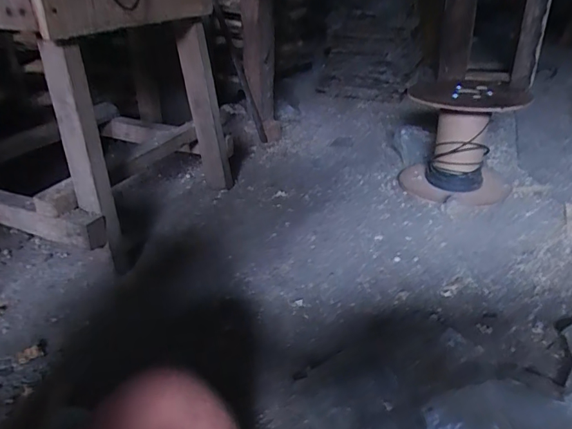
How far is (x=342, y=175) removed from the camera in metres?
1.32

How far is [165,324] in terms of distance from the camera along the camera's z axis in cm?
77.7

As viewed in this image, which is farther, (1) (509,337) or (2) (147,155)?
(2) (147,155)

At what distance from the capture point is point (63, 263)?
0.92m

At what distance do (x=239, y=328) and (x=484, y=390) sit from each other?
39.0 cm

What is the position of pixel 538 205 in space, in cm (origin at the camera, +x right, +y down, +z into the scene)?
(63.1, -2.3, 112.7)

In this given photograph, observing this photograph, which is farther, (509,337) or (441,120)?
(441,120)

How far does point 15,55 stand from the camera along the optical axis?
52.32 inches

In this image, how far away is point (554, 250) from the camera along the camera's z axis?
0.96 m

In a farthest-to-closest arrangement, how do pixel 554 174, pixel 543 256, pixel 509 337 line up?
pixel 554 174 → pixel 543 256 → pixel 509 337

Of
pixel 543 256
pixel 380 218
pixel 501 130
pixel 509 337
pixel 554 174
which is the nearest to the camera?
pixel 509 337

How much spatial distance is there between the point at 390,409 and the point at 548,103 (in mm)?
1826

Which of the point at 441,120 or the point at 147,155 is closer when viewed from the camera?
the point at 147,155

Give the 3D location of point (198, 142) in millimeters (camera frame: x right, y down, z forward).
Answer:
(-244, -200, 1258)

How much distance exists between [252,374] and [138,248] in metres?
0.45

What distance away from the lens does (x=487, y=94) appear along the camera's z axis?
1105 mm

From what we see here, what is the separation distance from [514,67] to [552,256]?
1.44 m

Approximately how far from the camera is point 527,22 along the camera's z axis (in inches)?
75.85

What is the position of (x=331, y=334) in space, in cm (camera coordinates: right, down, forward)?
(7.8, 20.5, 77.0)

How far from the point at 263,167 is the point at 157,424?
3.418ft

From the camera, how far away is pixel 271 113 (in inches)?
61.95

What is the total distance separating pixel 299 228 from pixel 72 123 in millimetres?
518

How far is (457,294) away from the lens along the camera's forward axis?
2.788 ft
